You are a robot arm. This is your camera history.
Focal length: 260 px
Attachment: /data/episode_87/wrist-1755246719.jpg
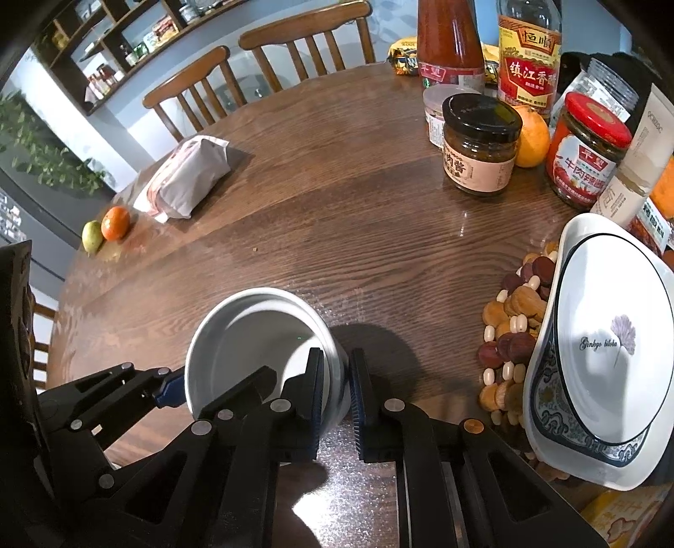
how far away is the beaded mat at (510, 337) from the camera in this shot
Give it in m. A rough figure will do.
Its depth is about 0.12 metres.
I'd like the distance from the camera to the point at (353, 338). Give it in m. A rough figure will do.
The depth is 0.17 metres.
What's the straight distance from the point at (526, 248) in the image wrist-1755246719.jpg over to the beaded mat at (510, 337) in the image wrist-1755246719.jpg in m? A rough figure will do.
Straight line: 0.08 metres.
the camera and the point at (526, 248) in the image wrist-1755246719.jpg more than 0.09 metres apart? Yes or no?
Yes.
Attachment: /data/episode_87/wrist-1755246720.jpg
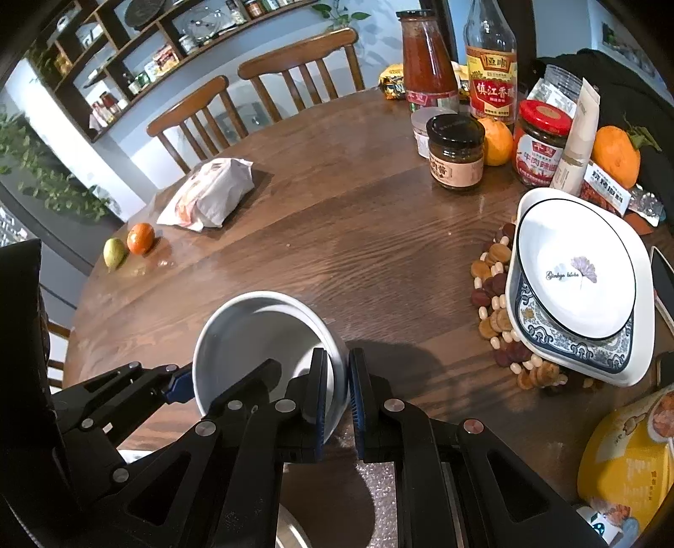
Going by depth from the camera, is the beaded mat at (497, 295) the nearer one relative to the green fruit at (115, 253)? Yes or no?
Yes.
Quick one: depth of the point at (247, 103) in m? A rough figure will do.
Around 1.01 metres.
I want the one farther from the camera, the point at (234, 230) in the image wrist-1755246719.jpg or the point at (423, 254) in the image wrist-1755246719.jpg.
The point at (234, 230) in the image wrist-1755246719.jpg lies farther out.
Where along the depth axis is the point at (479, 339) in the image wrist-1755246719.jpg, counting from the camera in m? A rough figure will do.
Looks like 0.14 metres.
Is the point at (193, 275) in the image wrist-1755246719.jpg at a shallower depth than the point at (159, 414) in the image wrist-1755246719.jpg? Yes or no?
No.
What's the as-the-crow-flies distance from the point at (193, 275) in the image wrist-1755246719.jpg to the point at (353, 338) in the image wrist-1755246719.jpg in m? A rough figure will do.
My estimate is 0.18 metres.
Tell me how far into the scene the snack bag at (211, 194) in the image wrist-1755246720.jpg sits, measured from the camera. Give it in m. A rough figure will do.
The depth is 0.30 metres.
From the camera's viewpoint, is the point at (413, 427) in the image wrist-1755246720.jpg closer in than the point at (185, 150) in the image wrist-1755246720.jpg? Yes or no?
Yes.
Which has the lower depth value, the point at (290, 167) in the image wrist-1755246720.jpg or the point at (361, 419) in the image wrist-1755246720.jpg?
I'd say the point at (361, 419) in the image wrist-1755246720.jpg.
